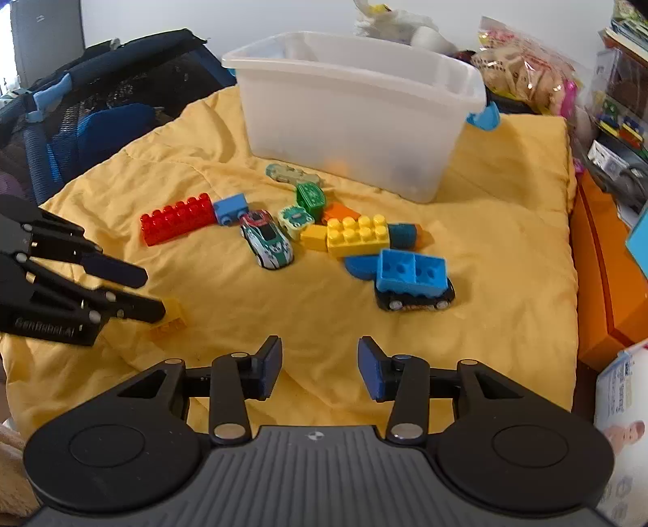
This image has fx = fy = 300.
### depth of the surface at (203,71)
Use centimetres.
The surface at (203,71) appears at a camera distance of 67.2 centimetres.

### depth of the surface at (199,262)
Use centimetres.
The surface at (199,262) appears at a camera distance of 24.0 centimetres.

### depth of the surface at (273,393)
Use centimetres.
The surface at (273,393) appears at a camera distance of 17.4 centimetres.

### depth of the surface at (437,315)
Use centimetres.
The surface at (437,315) appears at a camera distance of 21.5 centimetres.

